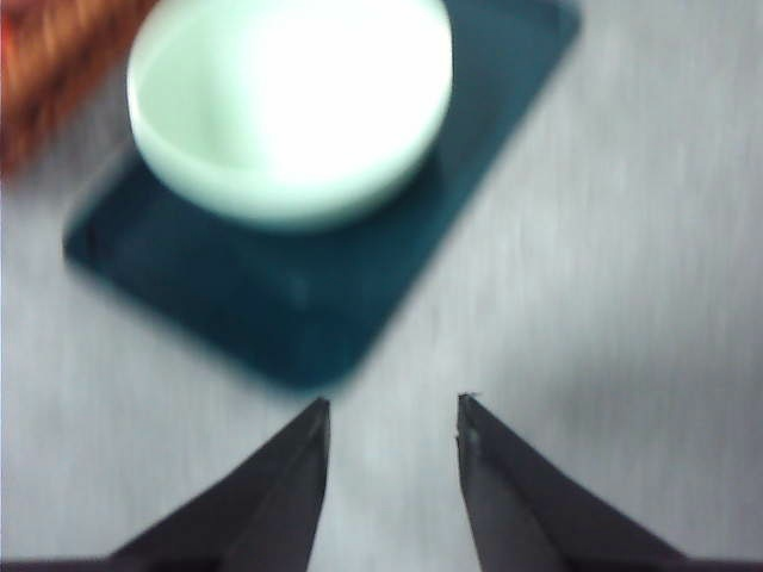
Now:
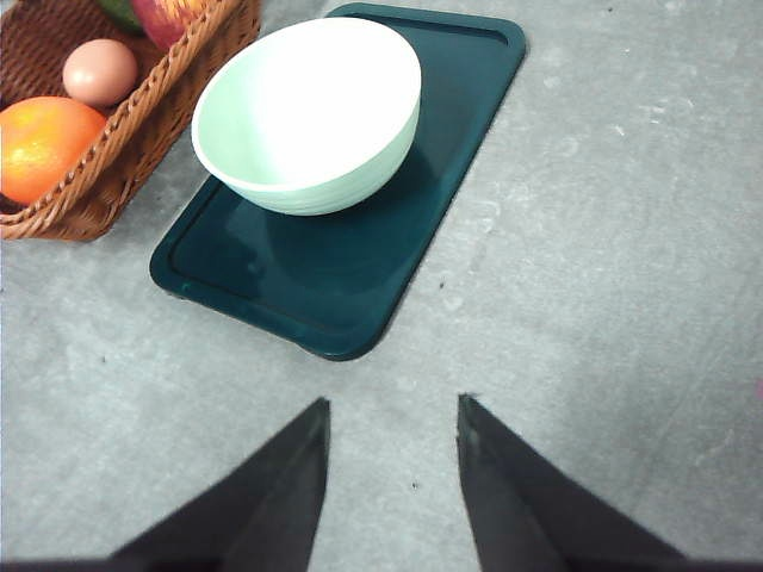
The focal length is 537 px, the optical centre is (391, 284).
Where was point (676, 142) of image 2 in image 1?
[746, 171]
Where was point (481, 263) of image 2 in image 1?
[488, 295]
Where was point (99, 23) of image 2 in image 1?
out of view
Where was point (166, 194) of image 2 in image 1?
[94, 132]
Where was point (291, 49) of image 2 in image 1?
out of view
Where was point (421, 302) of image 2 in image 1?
[408, 335]
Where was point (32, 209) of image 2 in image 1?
out of view
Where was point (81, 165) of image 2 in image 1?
out of view
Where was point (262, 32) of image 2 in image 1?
out of view
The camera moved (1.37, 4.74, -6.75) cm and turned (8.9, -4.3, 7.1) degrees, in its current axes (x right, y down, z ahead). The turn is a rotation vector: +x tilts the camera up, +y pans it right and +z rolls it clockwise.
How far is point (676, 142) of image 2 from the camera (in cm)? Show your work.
Match in image 1: (746, 171)
Lens distortion: small
Without the rotation = (746, 171) rotated by (-8.9, 4.3, -7.1) degrees = (784, 206)
Shift in x = 784 - 676 = 108 px
Pixels from centre = 784 - 391 = 393 px
Depth = (focal length * move right - pixels from centre * move ahead) / shift = (537 * 1.37 - 393 * (-6.75)) / 108 = (735.69 - (-2652.75)) / 108 = 3388.44 / 108 = 31.4 cm
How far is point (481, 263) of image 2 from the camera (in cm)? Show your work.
Match in image 1: (488, 295)
Lens distortion: small
Without the rotation = (488, 295) rotated by (-8.9, 4.3, -7.1) degrees = (538, 365)
Shift in y = 365 - 263 = 102 px
Pixels from centre = 365 - 284 = 81 px
Depth = (focal length * move down - pixels from centre * move ahead) / shift = (537 * 4.74 - 81 * (-6.75)) / 102 = (2545.38 - (-546.75)) / 102 = 3092.13 / 102 = 30.3 cm
